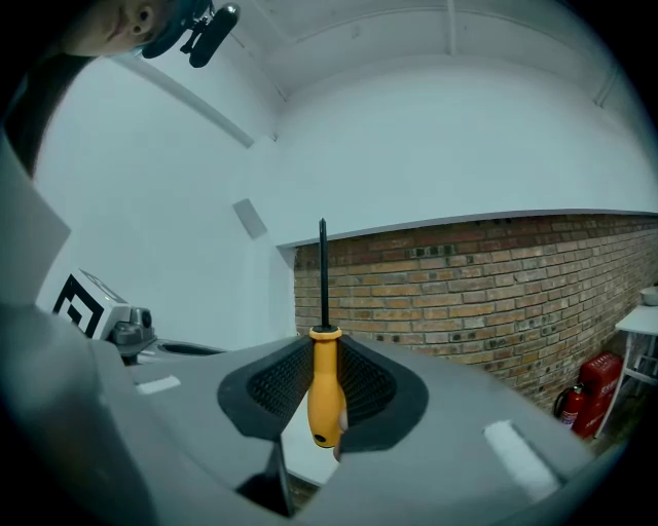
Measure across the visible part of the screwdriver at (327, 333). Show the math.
Actual span ~ 2.2 cm
Edge pixels: (309, 333), (341, 333)
Apparent span = 341 - 309 = 32 px
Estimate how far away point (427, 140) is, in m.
0.579
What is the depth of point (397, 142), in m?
0.641
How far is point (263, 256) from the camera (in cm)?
81.6
